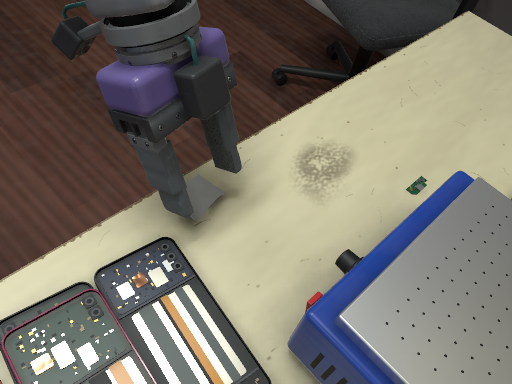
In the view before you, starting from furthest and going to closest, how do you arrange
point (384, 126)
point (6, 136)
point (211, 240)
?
point (6, 136)
point (384, 126)
point (211, 240)

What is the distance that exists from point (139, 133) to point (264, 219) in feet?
0.52

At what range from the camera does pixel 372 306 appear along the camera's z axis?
30.2 centimetres

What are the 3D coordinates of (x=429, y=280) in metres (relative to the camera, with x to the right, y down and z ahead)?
(0.125, 0.064, 0.321)

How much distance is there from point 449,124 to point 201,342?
1.368ft

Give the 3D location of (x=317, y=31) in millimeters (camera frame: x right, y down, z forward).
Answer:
(274, -716, 1991)

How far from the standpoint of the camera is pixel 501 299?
32.1 centimetres

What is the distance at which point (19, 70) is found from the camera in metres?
1.55

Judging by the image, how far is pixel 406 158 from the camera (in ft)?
1.71

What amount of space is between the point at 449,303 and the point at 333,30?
6.225 ft

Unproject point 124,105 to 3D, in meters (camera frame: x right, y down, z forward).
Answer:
(-0.093, -0.061, 0.316)

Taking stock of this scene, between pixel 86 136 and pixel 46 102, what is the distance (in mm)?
207

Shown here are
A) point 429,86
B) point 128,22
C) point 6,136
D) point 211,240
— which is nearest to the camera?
point 128,22

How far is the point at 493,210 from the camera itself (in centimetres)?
37.2

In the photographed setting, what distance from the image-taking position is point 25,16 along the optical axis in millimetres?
1738

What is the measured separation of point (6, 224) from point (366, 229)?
1.08 meters

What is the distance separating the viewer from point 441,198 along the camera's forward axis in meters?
0.39

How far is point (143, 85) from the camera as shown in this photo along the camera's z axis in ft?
0.98

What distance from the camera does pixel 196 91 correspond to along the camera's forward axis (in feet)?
1.02

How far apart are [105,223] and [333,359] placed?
0.764ft

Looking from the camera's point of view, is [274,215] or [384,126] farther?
[384,126]

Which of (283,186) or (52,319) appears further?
(283,186)
